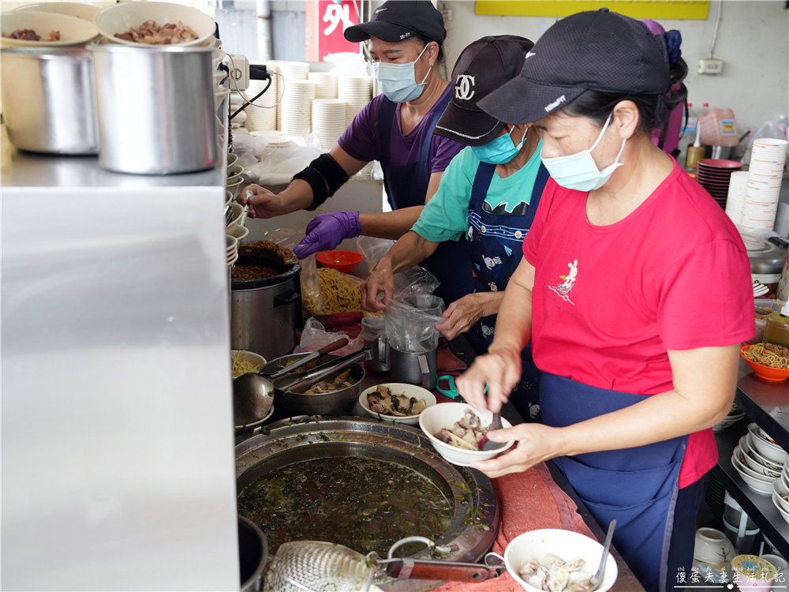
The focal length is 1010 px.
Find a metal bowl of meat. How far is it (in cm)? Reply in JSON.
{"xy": [322, 391], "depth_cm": 187.2}
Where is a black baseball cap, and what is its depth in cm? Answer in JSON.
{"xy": [584, 66], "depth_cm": 145.0}
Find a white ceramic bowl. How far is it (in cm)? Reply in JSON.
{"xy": [447, 421], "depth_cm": 172.2}
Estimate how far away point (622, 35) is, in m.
1.455
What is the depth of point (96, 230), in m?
1.114
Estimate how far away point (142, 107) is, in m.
1.139
